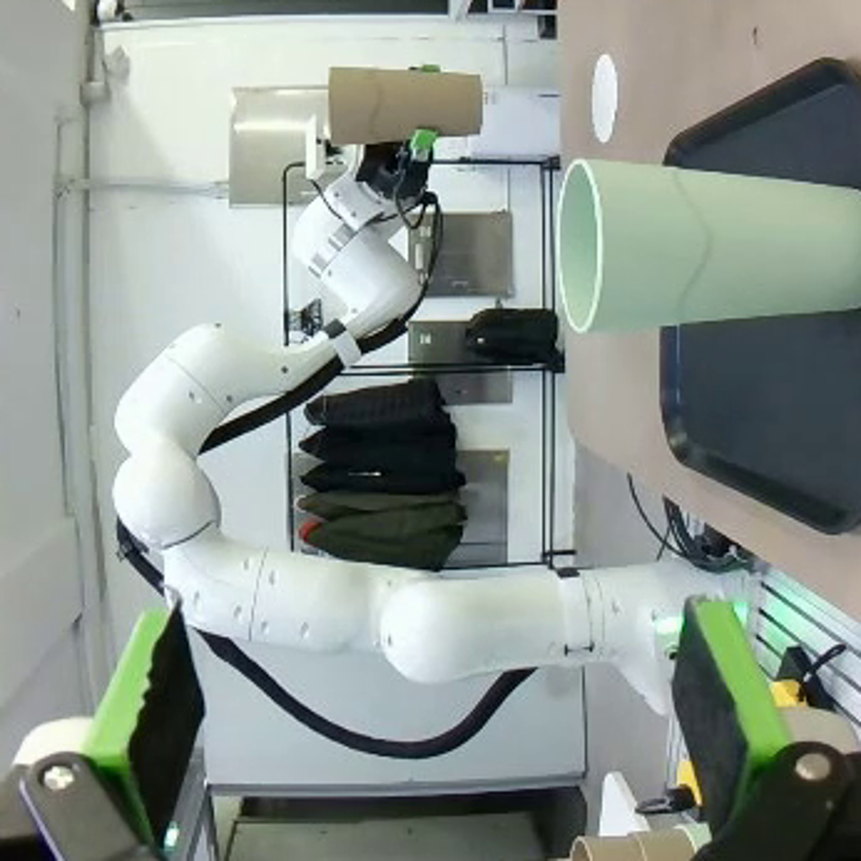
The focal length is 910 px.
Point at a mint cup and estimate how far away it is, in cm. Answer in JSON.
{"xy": [665, 245], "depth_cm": 39.9}
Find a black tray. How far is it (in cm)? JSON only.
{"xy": [775, 404], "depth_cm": 55.2}
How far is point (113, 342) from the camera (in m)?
4.555
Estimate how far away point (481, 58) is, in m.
4.441
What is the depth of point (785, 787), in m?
0.091
